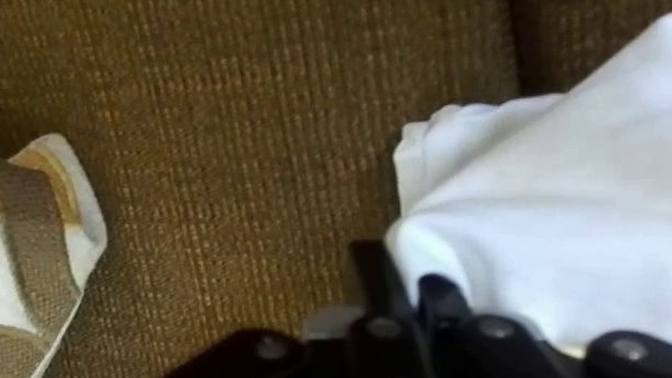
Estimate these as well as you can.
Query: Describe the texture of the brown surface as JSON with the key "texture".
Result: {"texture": "ribbed"}
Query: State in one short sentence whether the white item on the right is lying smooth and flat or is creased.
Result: The white item is creased.
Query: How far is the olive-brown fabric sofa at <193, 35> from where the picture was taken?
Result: It's roughly 253 mm from the lens.
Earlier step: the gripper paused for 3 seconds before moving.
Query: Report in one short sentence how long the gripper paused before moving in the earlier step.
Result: The gripper paused for 3 seconds.
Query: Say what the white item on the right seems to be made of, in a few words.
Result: Soft fabric
